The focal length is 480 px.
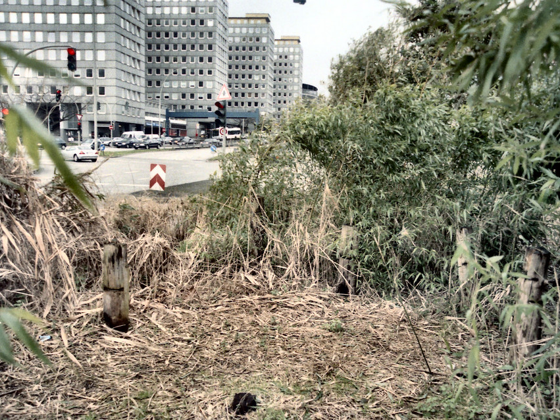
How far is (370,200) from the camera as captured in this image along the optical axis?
4387mm

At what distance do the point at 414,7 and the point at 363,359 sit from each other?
2.24 m

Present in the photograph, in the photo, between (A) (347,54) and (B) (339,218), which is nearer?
(B) (339,218)

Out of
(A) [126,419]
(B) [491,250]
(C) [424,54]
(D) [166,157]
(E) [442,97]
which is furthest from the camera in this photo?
(D) [166,157]

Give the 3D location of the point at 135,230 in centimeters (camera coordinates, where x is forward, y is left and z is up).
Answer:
(525, 158, -22)

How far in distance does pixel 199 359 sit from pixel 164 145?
1875 inches

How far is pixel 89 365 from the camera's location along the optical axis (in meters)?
2.85

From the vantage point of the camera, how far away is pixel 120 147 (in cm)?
4097

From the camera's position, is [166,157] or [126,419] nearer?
[126,419]

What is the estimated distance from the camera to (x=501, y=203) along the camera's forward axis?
3616mm

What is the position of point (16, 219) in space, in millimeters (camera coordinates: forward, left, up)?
(3639, 1968, -71)

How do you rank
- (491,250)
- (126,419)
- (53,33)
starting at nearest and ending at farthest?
(126,419) < (491,250) < (53,33)

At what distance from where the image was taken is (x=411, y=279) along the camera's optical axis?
4.33 m

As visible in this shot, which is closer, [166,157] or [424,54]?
[424,54]

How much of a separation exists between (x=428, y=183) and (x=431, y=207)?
10.4 inches

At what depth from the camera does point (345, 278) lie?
403cm

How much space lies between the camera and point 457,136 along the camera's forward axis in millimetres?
4200

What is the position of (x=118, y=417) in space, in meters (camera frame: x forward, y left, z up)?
(2.32, 0.78, -1.00)

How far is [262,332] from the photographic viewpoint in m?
3.33

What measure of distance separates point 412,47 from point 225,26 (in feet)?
228

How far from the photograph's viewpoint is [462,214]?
12.6ft

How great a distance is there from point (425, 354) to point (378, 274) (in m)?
1.23

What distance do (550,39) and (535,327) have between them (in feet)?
6.98
